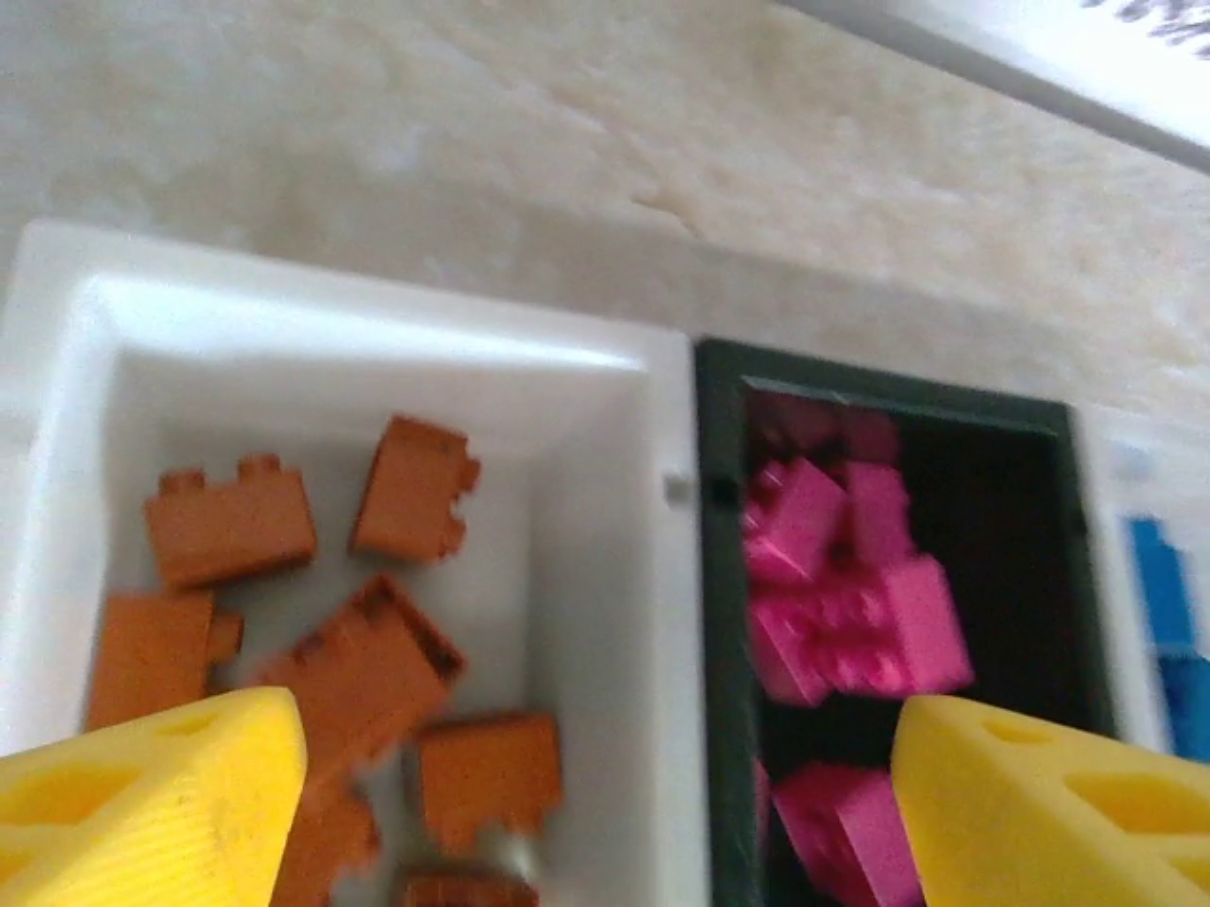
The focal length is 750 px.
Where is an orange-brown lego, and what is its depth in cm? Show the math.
Location: (246, 528)
Edge pixels: (221, 484), (241, 577)
Size in pixels = sqrt((241 - 221)**2 + (577 - 484)**2) = 95 px
Actual size ~ 2.0 cm
Distance = focal length * actual size / size in pixels = 750 * 2.0 / 95 = 15.8 cm
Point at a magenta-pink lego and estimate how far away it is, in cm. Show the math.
Location: (796, 505)
Edge pixels: (795, 462), (795, 581)
Size in pixels = 581 - 462 = 119 px
Actual size ~ 3.5 cm
Distance = focal length * actual size / size in pixels = 750 * 3.5 / 119 = 22.1 cm
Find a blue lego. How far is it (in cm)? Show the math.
Location: (1158, 562)
Edge pixels: (1149, 518), (1176, 653)
Size in pixels = sqrt((1176 - 1149)**2 + (653 - 518)**2) = 138 px
Actual size ~ 4.4 cm
Distance = focal length * actual size / size in pixels = 750 * 4.4 / 138 = 23.9 cm
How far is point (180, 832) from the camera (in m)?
0.07
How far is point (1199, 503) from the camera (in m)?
0.26
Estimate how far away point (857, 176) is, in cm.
30.8
